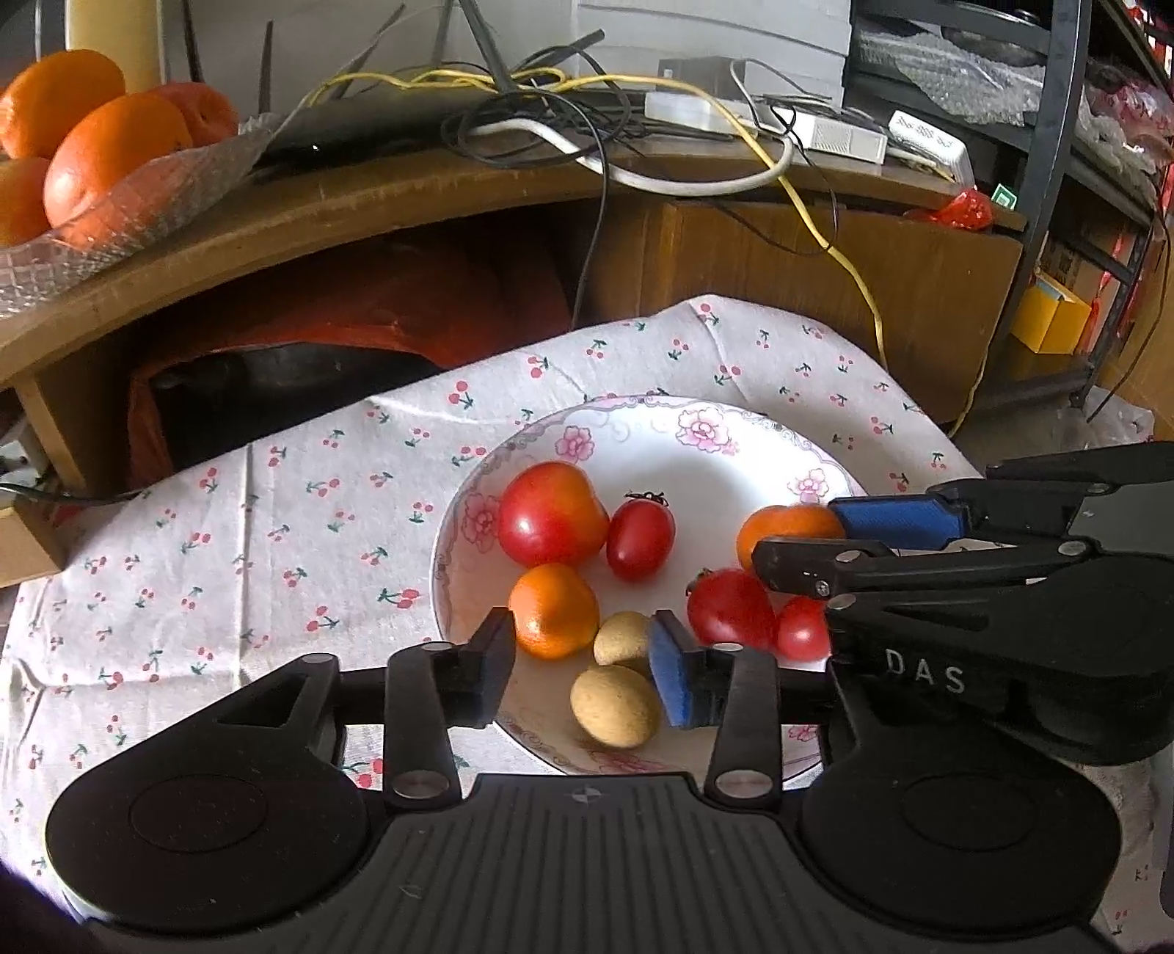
Query: Which is closer to where the photo was taken from, the cherry tomato at [640, 540] or the white floral plate at [661, 432]?
Result: the cherry tomato
Query: Which is closer to where the photo was taken from, the cloth at [257, 550] or the big red fruit at [549, 514]?
Result: the big red fruit
Query: Tell me how wide the cherry tomato at [640, 540] is. Use centimeters.
Result: approx. 2.6 cm
